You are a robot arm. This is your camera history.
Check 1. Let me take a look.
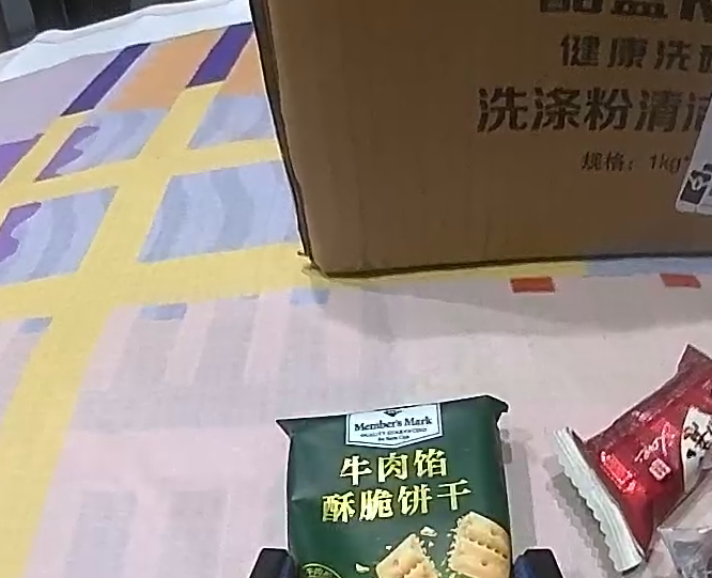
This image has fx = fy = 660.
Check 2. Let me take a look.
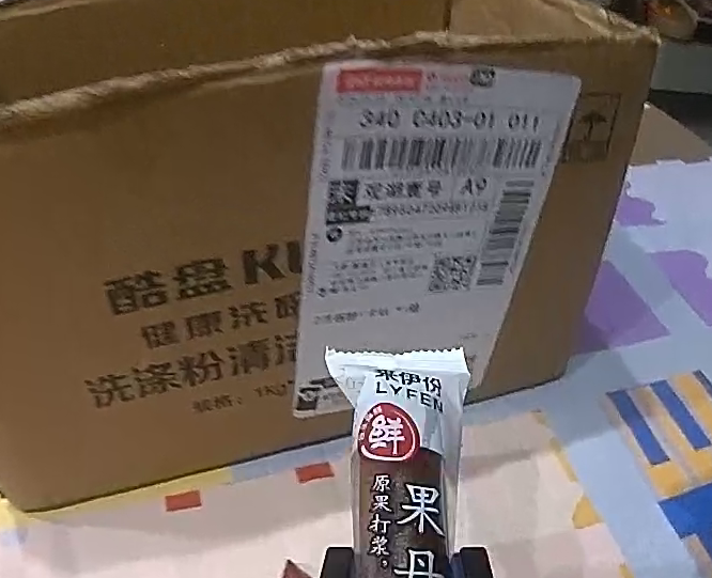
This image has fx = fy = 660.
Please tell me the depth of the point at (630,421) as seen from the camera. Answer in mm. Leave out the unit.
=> 253
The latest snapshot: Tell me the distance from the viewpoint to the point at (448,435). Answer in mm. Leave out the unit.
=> 130
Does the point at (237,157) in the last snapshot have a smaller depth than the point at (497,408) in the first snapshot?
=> nope
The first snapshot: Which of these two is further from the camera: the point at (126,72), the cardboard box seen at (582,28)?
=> point at (126,72)
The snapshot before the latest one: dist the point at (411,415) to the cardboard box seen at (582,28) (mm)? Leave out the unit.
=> 107
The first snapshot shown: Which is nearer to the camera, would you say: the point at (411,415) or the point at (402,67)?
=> point at (411,415)
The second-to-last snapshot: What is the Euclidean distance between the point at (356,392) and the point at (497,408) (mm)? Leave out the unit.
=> 47
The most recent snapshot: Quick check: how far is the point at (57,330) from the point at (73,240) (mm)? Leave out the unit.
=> 31
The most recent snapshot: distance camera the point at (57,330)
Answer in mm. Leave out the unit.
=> 173
